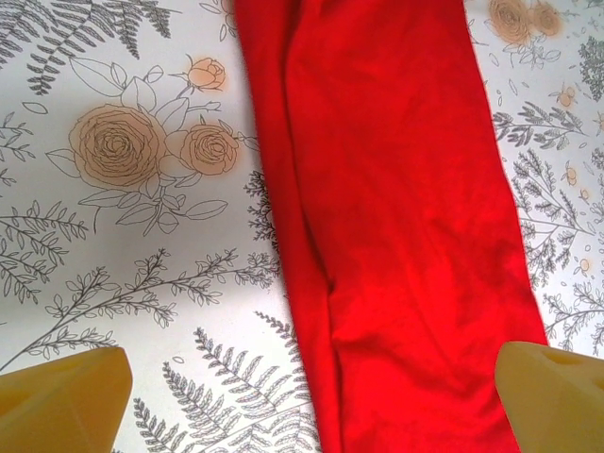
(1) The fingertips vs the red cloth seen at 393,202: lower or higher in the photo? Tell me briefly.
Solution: In the photo, the fingertips appear lower than the red cloth seen at 393,202.
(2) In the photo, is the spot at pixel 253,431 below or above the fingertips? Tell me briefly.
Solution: The spot at pixel 253,431 appears below the fingertips in the photo.
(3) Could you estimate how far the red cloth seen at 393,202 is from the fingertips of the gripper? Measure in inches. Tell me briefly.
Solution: The red cloth seen at 393,202 lies roughly 5.1 inches from the fingertips.
